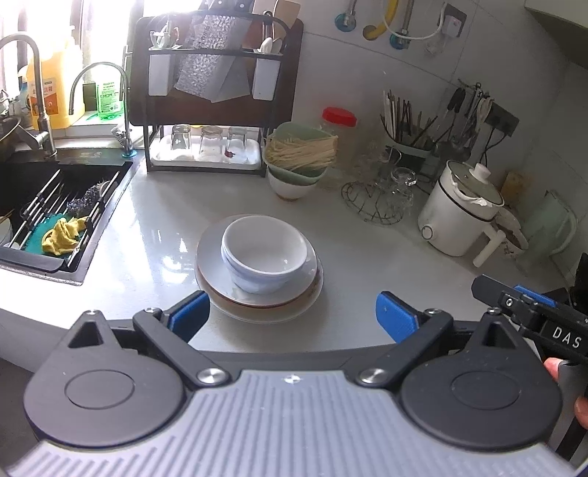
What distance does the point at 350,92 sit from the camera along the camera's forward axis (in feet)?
2.25

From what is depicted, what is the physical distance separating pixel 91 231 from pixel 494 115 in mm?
1268

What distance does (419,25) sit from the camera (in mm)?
543

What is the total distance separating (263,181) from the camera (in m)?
0.66

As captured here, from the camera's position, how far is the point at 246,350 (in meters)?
0.35

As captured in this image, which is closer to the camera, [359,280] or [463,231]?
[359,280]

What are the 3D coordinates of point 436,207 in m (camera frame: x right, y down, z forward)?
(0.335, -0.055, 0.589)

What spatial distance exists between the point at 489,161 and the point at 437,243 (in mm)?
621

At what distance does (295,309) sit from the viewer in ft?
1.24

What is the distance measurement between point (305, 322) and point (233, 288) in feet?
0.40

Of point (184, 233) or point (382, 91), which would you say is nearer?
point (184, 233)

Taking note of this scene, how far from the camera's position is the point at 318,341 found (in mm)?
384

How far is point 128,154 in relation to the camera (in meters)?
0.62

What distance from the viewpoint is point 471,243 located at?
58.0 cm

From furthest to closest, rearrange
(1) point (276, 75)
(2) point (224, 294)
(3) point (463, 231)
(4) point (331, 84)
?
(4) point (331, 84)
(3) point (463, 231)
(1) point (276, 75)
(2) point (224, 294)

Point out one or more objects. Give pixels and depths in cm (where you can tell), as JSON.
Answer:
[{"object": "counter", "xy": [368, 257], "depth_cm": 54.3}, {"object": "sink", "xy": [55, 217]}, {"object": "white bowls", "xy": [265, 253], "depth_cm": 44.0}]

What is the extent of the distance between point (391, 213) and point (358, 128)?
0.24 meters

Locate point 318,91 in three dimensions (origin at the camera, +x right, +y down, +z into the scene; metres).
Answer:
(0.064, -0.377, 0.676)
